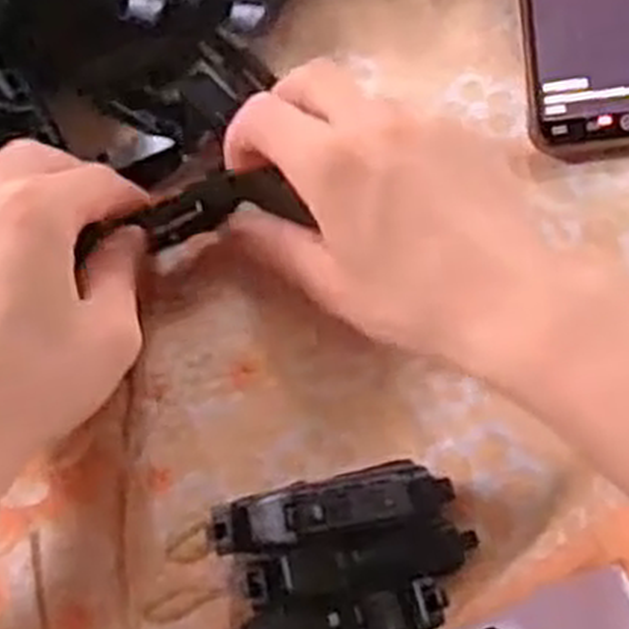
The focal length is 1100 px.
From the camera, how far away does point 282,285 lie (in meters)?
0.412

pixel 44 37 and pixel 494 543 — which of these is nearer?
pixel 494 543

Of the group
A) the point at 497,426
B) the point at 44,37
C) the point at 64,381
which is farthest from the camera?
the point at 44,37

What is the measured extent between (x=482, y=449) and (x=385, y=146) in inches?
4.36

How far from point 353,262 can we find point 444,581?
108 millimetres

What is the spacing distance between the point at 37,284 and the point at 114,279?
0.137ft

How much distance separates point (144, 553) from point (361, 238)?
128 mm

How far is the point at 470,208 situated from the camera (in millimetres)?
362

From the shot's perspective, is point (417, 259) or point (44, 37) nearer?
point (417, 259)

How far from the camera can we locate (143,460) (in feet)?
1.282

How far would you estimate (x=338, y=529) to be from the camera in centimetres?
33.8

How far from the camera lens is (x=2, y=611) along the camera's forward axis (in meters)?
0.370

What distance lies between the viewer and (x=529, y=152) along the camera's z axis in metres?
0.440

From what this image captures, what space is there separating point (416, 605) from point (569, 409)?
7.8cm

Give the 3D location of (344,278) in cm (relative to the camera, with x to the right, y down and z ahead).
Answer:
(1.0, -1.3, 37.8)

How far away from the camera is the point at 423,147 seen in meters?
0.375

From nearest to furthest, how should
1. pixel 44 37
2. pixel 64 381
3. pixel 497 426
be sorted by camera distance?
pixel 64 381, pixel 497 426, pixel 44 37

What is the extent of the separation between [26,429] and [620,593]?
0.267 metres

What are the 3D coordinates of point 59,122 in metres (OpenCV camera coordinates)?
(-0.107, -0.081, 0.464)

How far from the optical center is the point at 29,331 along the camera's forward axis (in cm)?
33.9

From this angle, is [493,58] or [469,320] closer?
[469,320]

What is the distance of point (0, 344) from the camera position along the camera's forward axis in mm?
334

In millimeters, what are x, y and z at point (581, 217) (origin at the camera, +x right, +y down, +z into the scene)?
(104, -38, 427)
